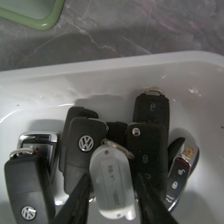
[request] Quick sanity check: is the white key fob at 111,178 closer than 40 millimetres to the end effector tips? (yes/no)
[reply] Yes.
